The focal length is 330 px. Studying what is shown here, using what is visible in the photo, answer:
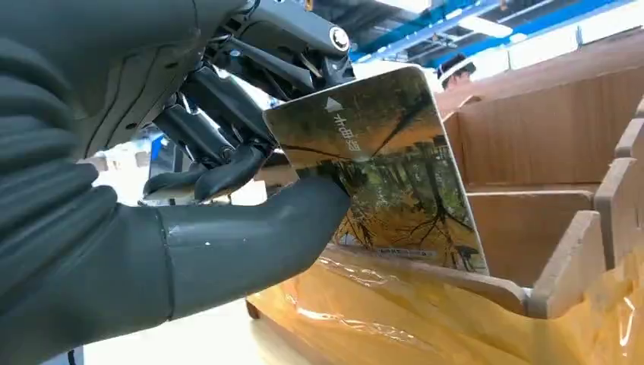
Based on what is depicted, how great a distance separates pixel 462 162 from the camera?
0.611ft

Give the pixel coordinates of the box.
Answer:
(532, 151)

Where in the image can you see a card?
(380,167)
